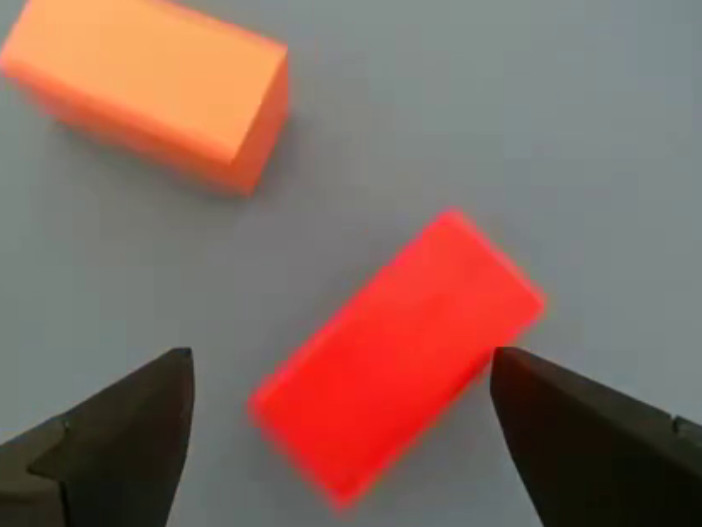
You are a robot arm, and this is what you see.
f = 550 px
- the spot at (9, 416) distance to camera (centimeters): 13.0
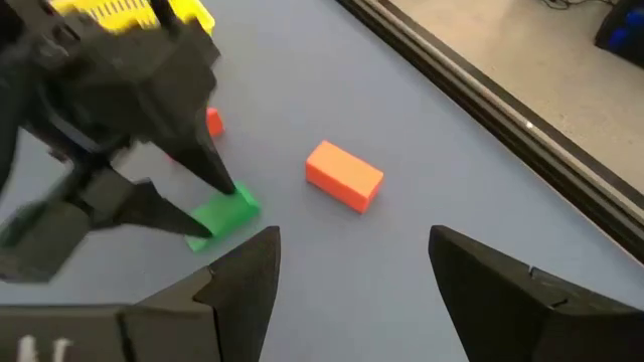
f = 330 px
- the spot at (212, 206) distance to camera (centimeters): 26.8
